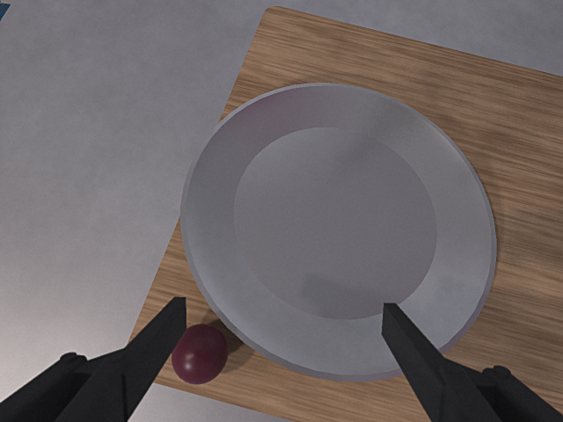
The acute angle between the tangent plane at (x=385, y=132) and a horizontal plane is 23 degrees.
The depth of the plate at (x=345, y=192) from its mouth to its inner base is 2 cm.
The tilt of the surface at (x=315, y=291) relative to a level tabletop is 0 degrees.
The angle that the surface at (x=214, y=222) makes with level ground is 24 degrees.
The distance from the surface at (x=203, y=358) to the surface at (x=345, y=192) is 19 cm.
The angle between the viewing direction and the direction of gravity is 23 degrees.
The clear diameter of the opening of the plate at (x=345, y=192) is 27 cm.
